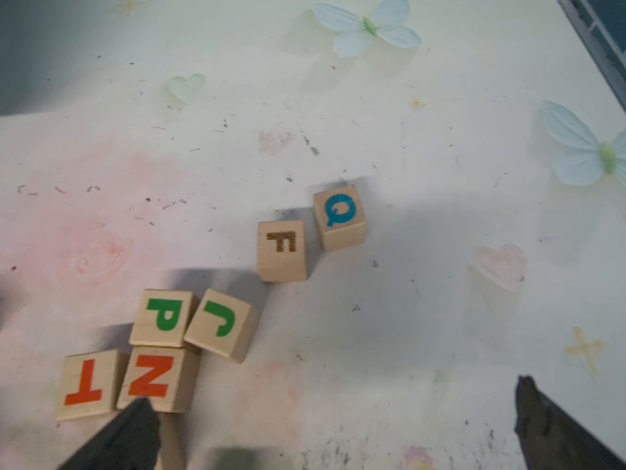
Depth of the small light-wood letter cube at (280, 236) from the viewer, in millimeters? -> Approx. 233 millimeters
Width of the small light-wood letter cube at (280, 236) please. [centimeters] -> Approx. 3.0 centimeters
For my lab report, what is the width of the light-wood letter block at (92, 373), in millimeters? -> Approx. 31 millimeters
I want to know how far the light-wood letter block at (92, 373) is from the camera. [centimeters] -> Approx. 19.5 centimeters
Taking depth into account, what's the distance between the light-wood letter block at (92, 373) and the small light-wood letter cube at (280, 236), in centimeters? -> Approx. 12.2 centimeters
